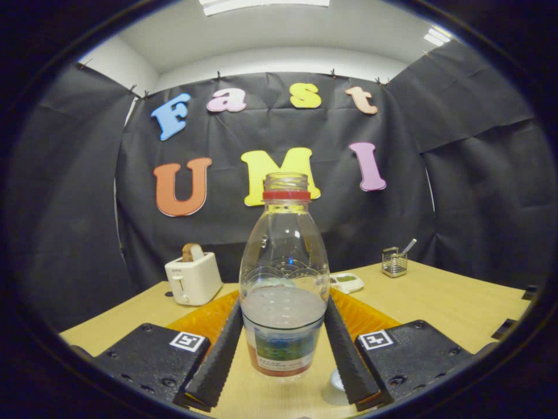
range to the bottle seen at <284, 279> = 9.6 centimeters
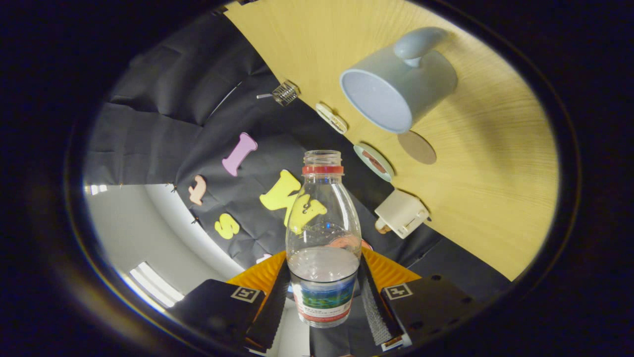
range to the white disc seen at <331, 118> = 55.5 centimeters
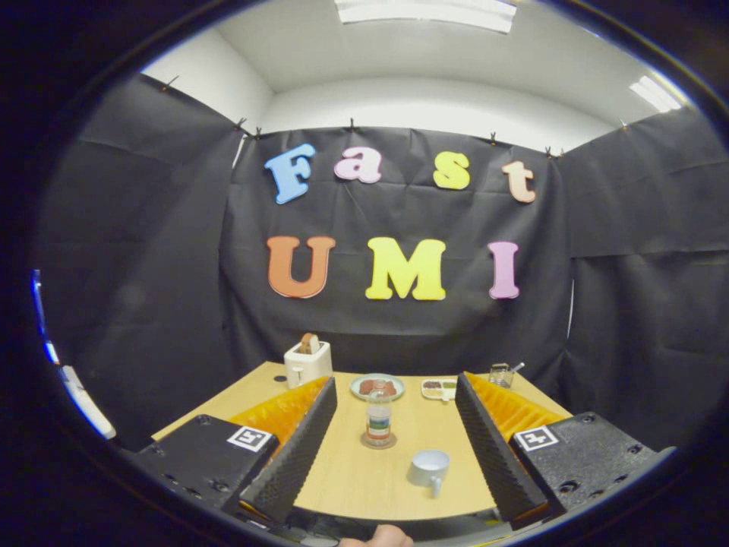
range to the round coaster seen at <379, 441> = 45.5 centimeters
